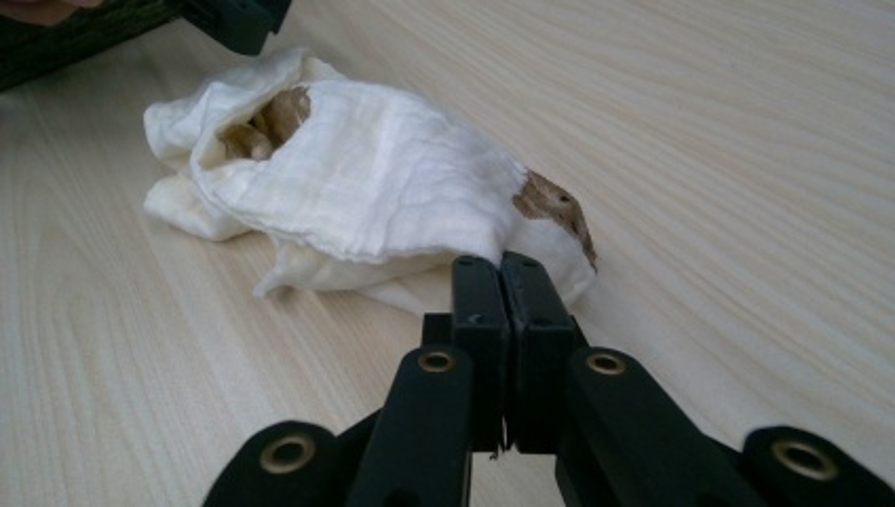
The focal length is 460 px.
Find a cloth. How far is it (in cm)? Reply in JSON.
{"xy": [315, 157], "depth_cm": 15.4}
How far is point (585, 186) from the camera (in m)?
0.200
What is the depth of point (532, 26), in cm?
26.7
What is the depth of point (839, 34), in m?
0.237
